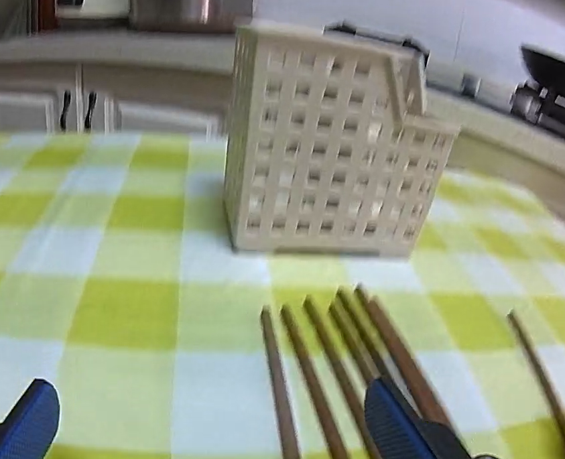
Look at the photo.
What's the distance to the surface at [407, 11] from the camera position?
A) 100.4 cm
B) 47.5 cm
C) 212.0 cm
A) 100.4 cm
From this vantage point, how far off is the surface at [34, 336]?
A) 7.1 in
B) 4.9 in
A) 7.1 in
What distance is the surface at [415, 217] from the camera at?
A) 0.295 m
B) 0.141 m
A) 0.295 m
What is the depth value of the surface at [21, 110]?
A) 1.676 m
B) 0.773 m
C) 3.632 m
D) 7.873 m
B) 0.773 m
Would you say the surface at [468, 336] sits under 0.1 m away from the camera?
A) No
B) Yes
A) No
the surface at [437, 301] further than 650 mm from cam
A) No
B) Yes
A) No
